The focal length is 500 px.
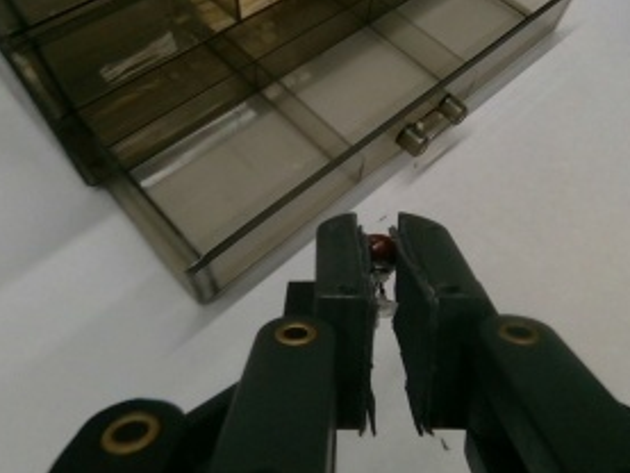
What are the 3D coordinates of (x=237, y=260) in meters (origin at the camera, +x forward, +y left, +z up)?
(0.172, 0.027, -0.008)

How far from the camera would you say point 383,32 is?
24.8cm

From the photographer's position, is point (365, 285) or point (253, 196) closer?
point (365, 285)

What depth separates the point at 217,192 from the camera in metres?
0.201

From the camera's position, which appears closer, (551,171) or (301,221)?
(301,221)

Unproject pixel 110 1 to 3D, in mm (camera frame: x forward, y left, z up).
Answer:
(151, 63, 72)

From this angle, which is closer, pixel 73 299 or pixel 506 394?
pixel 506 394

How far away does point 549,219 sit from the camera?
7.90 inches

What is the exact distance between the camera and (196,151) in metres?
0.210

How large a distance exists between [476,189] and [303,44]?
103mm

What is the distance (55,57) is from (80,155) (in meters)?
0.042

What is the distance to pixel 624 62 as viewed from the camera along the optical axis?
0.812 ft

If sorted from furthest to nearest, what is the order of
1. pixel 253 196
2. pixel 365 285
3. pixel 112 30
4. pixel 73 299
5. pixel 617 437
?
pixel 253 196, pixel 73 299, pixel 112 30, pixel 365 285, pixel 617 437

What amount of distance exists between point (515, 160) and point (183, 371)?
0.162m

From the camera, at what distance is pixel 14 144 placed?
0.693 feet

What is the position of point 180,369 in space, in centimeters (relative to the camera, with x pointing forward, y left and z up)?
(16.9, 4.5, -4.5)

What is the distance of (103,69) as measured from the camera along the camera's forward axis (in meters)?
0.166

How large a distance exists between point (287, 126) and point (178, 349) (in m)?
0.105

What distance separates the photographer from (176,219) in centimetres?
19.4

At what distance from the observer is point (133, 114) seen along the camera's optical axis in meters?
0.198

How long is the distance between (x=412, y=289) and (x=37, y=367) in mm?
142

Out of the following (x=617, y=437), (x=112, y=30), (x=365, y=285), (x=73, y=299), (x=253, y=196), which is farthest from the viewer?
(x=253, y=196)

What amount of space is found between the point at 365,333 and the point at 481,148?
0.164 m
